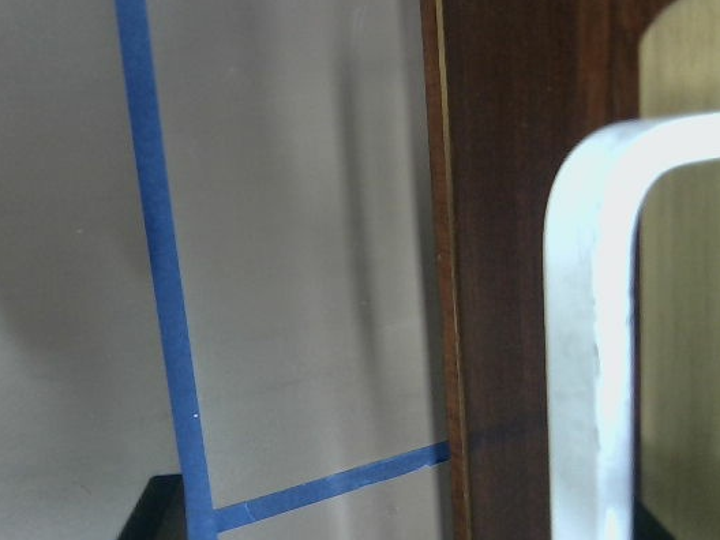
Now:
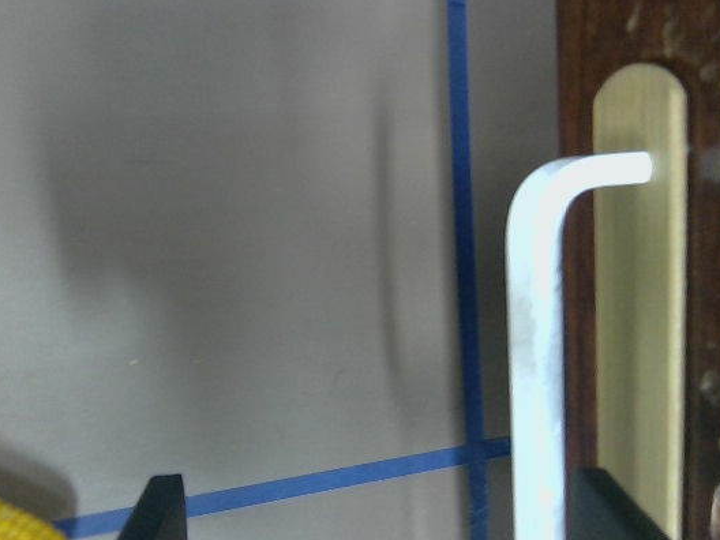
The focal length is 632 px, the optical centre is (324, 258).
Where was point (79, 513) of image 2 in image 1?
out of view
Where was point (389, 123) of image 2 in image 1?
[21, 83]
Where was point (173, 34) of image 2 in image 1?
out of view
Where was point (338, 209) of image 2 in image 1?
out of view
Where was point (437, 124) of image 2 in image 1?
[102, 84]
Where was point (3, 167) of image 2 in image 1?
out of view
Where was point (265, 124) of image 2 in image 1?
out of view
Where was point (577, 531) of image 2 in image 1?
on the gripper
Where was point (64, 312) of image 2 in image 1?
out of view
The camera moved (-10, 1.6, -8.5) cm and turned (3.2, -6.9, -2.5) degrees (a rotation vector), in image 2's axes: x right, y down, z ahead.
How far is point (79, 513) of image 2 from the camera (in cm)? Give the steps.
Match in image 1: out of view, so can't triangulate
Estimated depth ~ 28.1 cm
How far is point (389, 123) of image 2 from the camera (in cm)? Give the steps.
Match in image 1: (21, 83)
Lens distortion: small
Corrected for the turn = (21, 83) rotated by (-3.2, 6.9, 2.5) degrees = (120, 117)
Disparity in x = 120 - 389 = -269 px
Pixels from centre = 120 - 324 = -204 px
Depth = (focal length * move right - pixels from centre * move ahead) / disparity = (632 * (-10) - (-204) * (-8.5)) / (-269) = (-6320 - 1734) / (-269) = -8054 / (-269) = 29.9 cm
